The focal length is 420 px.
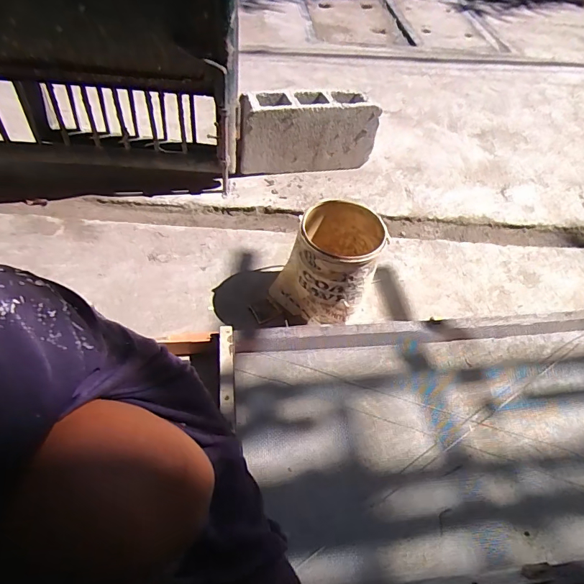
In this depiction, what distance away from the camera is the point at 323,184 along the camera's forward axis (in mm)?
1275

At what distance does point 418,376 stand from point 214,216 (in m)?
0.665

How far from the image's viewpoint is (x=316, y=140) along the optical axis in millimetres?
1214

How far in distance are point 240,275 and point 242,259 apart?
5.2 cm

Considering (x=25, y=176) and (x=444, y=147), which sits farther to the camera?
(x=444, y=147)

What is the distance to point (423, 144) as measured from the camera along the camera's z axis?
1.469 m

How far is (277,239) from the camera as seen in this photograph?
3.572ft

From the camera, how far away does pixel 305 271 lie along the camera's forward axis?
33.58 inches

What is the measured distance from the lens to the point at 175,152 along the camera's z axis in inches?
44.59

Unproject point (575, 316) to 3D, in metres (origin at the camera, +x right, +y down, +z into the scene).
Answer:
(0.633, 0.055, 0.944)

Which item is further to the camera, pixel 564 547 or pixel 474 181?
pixel 474 181

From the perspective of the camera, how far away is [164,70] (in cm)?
96.0

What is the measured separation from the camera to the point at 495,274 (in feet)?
3.524

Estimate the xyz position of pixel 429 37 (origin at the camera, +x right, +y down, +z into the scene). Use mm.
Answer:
(730, -1354, 2252)

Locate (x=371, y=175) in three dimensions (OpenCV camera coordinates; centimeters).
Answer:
(24.8, -36.3, 132.2)

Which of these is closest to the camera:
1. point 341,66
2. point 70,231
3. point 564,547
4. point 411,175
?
point 564,547

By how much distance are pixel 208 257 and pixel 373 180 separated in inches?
23.56

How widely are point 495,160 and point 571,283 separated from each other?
0.591m

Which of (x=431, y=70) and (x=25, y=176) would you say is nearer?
(x=25, y=176)

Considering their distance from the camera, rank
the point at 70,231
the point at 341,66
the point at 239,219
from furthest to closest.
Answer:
the point at 341,66, the point at 239,219, the point at 70,231

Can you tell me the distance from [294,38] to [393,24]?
2.757ft

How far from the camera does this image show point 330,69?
1802 mm

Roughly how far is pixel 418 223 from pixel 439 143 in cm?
46.6
